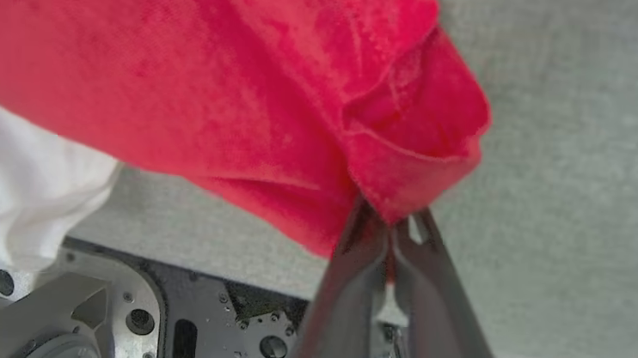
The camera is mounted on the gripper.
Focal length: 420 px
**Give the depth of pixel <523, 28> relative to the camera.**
Roughly 9.2 centimeters.

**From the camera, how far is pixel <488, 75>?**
Estimated at 9.8 centimeters.

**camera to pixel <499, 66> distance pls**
About 9.7 centimeters from the camera.

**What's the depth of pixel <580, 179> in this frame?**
10.2 centimeters or so.

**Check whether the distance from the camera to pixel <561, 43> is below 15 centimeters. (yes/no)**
Yes.

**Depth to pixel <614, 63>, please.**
I'd estimate 8.9 centimeters.

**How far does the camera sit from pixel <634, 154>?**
I'd say 9.6 centimeters.

